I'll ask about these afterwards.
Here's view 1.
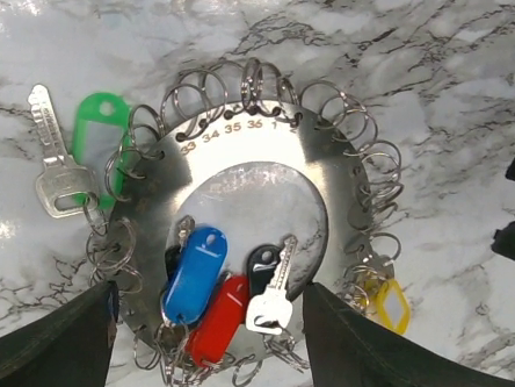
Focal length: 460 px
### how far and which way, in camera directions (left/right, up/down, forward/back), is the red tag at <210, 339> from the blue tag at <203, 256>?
0.3 cm right, 4.1 cm down, 0.6 cm forward.

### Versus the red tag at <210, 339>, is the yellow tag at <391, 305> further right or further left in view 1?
Right.

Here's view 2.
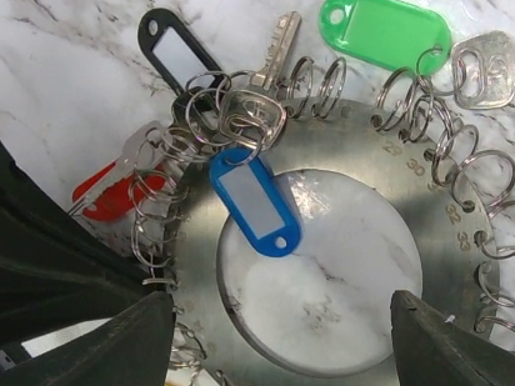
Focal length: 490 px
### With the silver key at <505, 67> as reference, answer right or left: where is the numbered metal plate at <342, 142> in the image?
Left.

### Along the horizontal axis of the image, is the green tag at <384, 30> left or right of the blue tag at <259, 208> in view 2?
Right.

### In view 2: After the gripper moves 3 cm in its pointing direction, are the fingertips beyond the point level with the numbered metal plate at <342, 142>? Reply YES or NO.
NO.

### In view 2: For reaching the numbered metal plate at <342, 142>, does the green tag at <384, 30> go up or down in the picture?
Down.

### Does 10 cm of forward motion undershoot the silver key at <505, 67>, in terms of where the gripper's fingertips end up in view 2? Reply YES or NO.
NO.

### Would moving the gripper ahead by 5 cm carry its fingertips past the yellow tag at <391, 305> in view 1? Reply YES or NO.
NO.

